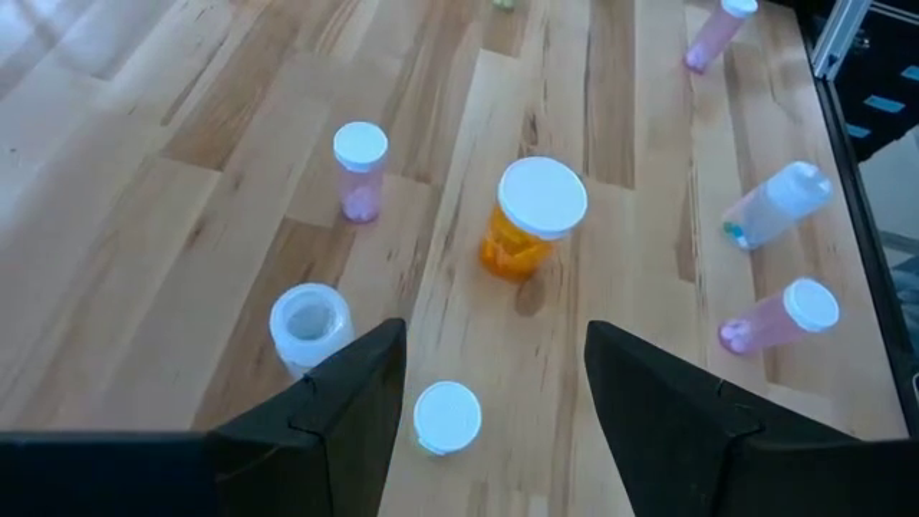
> How far would I have to move to get from the white-capped bottle at x=447, y=417 to the orange bottle at x=534, y=216 in a straight line? Roughly is fine.
102 mm
> Width across the white-capped bottle at x=447, y=417, please. Roughly is fine.
26 mm
> I'm trying to figure out if the orange bottle at x=534, y=216 or the white-capped bottle at x=447, y=417 is closer to the camera. Which?
the white-capped bottle
